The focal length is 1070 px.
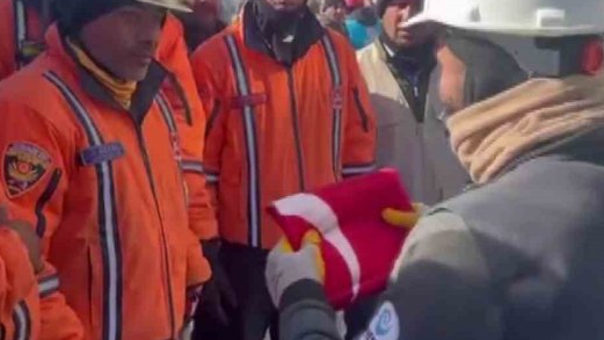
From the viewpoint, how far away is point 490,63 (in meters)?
2.03

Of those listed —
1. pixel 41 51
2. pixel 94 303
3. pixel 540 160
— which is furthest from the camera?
pixel 41 51

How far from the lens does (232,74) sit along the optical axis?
4535 mm

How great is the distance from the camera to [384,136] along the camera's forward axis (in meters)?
5.15

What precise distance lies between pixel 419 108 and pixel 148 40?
83.4 inches

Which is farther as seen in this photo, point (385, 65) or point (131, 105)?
point (385, 65)

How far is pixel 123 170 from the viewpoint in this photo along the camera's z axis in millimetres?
3050

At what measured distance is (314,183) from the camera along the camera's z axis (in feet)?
15.1

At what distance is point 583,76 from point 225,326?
2.92 m

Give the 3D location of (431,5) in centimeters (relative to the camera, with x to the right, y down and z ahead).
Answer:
(26, -33, 217)

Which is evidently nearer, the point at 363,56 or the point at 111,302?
the point at 111,302

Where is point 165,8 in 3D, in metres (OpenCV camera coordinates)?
(-0.43, -0.50, 3.32)

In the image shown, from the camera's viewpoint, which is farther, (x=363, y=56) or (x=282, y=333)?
(x=363, y=56)

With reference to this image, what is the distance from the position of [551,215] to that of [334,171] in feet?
9.43

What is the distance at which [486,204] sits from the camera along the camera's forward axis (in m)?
1.86

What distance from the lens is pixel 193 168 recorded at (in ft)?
13.6

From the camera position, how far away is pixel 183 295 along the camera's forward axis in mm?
3362

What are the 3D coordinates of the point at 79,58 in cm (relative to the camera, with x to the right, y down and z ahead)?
(-66, -33, 314)

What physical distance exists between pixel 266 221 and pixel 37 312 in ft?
7.12

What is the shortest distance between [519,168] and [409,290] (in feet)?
1.10

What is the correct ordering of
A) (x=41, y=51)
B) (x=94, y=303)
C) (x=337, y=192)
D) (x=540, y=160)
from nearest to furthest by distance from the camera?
(x=540, y=160) < (x=337, y=192) < (x=94, y=303) < (x=41, y=51)

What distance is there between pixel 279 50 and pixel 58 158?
185 centimetres

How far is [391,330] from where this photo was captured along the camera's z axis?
1.79 metres
